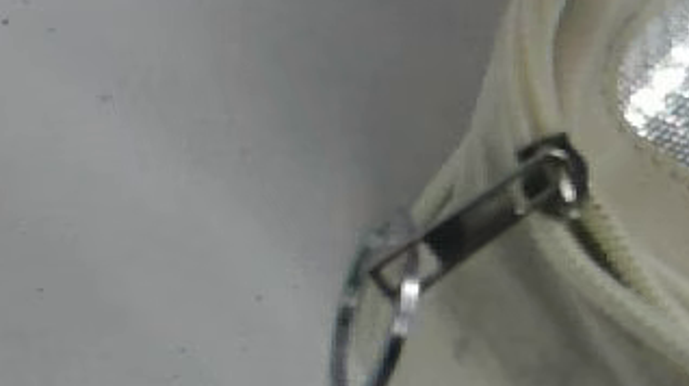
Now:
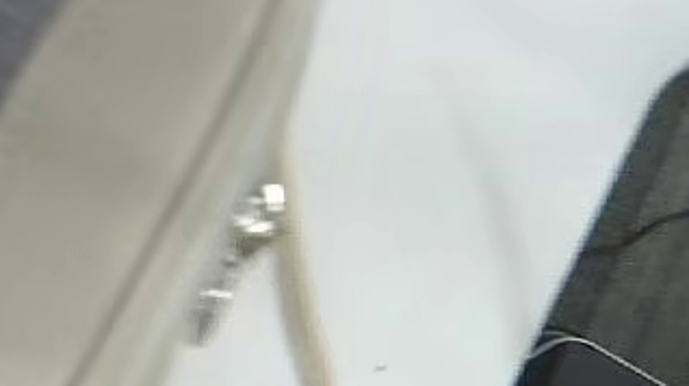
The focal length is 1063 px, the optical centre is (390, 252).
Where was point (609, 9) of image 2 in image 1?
out of view
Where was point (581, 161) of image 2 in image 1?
out of view
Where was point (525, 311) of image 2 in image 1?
out of view
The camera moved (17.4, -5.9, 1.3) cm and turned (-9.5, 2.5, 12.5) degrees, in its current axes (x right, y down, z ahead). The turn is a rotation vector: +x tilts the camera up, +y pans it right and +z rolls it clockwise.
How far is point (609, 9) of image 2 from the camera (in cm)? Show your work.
Same point in image 1: out of view, so can't triangulate
Depth ≈ 34.1 cm
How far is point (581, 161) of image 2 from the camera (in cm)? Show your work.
Same point in image 1: out of view, so can't triangulate
Depth ≈ 33.0 cm
